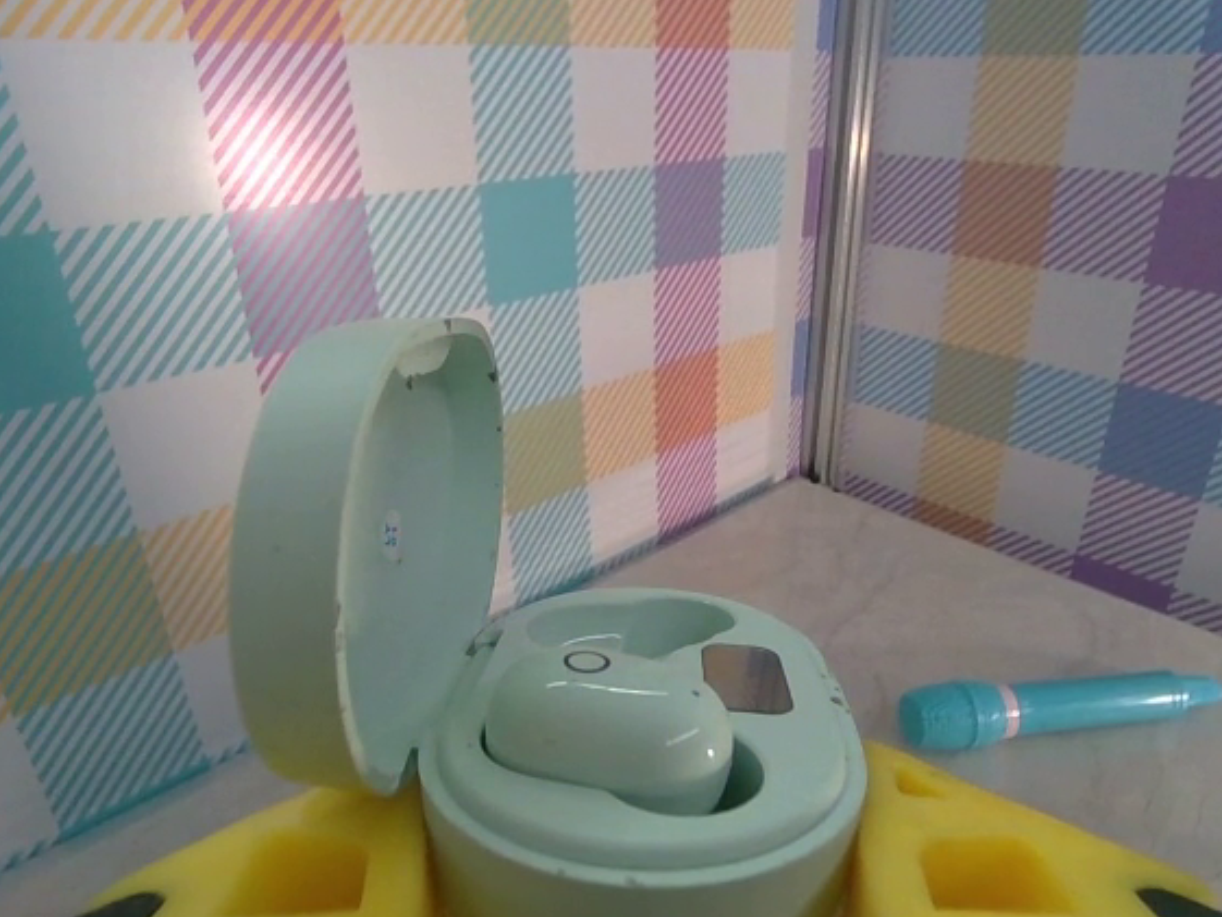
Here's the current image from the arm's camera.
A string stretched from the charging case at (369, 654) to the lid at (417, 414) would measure one inch.
